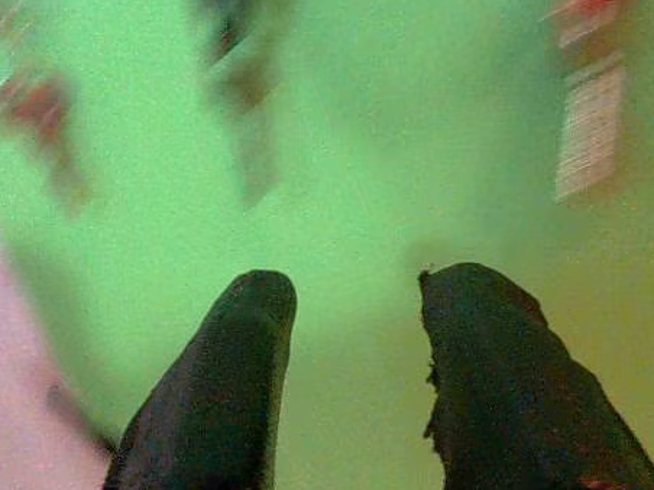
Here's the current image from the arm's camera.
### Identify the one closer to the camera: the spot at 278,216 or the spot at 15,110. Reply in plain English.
Of the spot at 278,216 and the spot at 15,110, the one in front from the camera's view is the spot at 278,216.

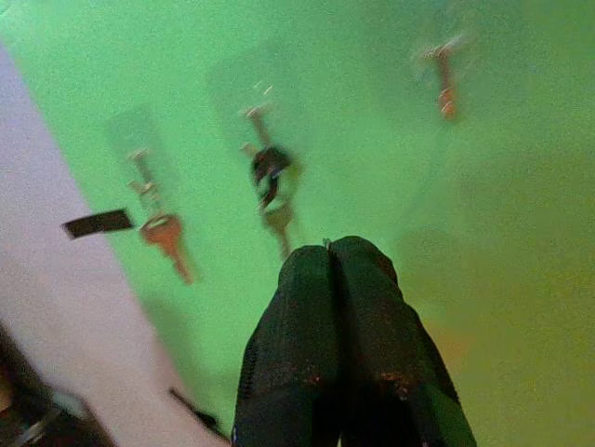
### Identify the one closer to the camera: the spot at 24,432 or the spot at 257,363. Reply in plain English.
Of the spot at 24,432 and the spot at 257,363, the one in front from the camera's view is the spot at 257,363.

